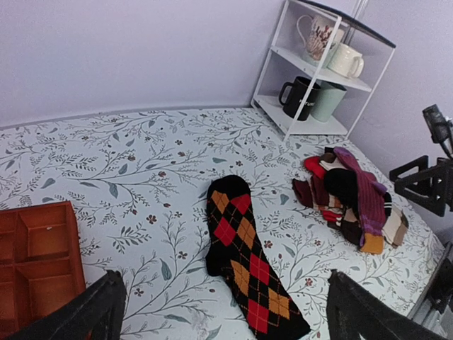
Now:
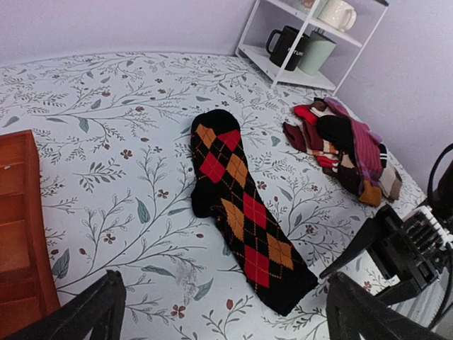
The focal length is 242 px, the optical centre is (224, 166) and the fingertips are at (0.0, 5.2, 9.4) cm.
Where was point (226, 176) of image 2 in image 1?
[236, 238]
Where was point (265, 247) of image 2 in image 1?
[266, 300]
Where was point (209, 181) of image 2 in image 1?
[221, 245]
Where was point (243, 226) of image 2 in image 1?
[248, 283]
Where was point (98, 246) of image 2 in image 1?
[130, 298]
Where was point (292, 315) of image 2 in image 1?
out of view
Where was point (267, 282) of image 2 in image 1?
[266, 329]
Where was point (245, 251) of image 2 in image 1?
[248, 304]
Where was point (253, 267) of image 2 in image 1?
[254, 317]
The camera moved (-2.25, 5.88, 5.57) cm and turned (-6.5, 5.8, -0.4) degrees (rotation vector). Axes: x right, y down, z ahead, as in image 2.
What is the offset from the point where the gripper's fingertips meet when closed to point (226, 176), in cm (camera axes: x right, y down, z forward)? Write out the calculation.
Same point in image 1: (236, 238)
Lens distortion: too large to triangulate
Estimated depth ≈ 32.9 cm
Right of the camera ≈ 0.3 cm
Down from the camera ≈ 1.2 cm
Offset = (right, down, depth) − fingertips = (0.3, 1.2, 32.9) − (0.0, 5.2, 9.4) = (0.3, -4.0, 23.5) cm
Would the fingertips close on that exact spot? no
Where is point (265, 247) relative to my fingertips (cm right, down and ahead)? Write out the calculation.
Same point in image 1: (266, 300)
Lens distortion: too large to triangulate
Estimated depth ≈ 27.4 cm
Right of the camera ≈ 4.9 cm
Down from the camera ≈ 9.6 cm
Offset = (right, down, depth) − fingertips = (4.9, 9.6, 27.4) − (0.0, 5.2, 9.4) = (4.9, 4.4, 18.0) cm
Would the fingertips close on that exact spot? no
